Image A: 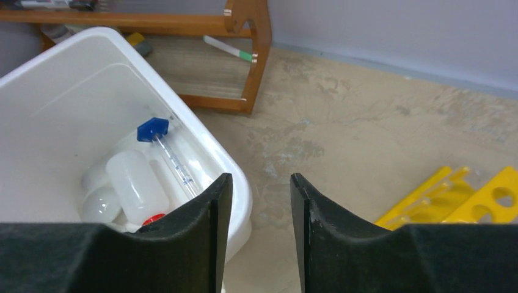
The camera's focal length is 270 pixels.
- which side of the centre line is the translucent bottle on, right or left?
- left
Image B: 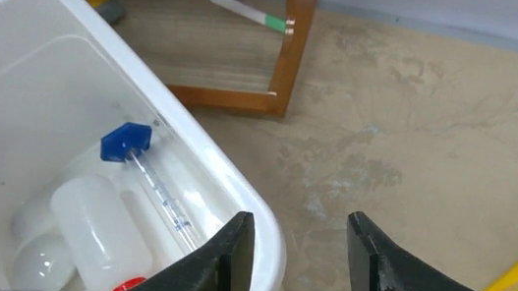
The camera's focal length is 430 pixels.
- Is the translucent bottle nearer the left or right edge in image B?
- left
